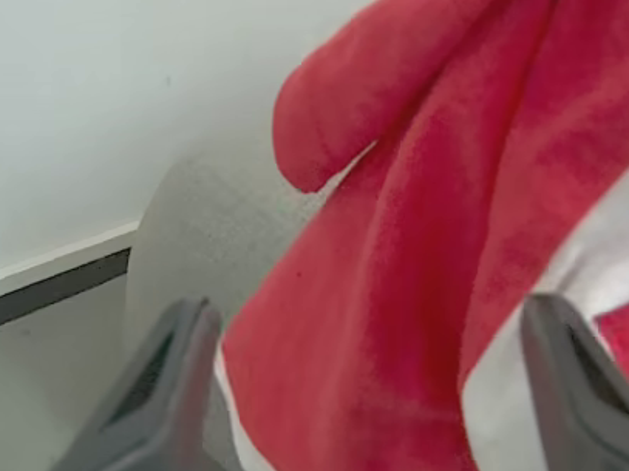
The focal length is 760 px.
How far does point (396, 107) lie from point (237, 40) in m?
0.767

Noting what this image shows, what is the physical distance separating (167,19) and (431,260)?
0.717 m

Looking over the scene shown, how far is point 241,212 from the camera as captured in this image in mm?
566

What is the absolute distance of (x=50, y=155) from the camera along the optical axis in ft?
2.567

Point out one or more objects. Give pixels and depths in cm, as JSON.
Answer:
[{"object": "hanging clothing", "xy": [538, 135], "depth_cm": 13.1}]

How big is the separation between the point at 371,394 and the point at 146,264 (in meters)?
0.493

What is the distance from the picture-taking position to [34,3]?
0.685 metres

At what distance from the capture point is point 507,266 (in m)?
0.133

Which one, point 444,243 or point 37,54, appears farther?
point 37,54

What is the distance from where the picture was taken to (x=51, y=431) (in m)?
0.760

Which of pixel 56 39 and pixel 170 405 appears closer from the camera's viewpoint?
pixel 170 405

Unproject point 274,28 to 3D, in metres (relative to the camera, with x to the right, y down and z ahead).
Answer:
(-0.047, -0.250, 0.923)

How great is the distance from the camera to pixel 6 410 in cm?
78.3

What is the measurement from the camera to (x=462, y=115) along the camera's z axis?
5.47 inches

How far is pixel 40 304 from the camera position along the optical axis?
872mm

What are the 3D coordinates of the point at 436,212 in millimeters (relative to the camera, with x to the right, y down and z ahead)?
(23, -4, 143)

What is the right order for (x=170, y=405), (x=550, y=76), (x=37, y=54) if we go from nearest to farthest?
(x=170, y=405), (x=550, y=76), (x=37, y=54)

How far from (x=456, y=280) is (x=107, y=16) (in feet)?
2.231
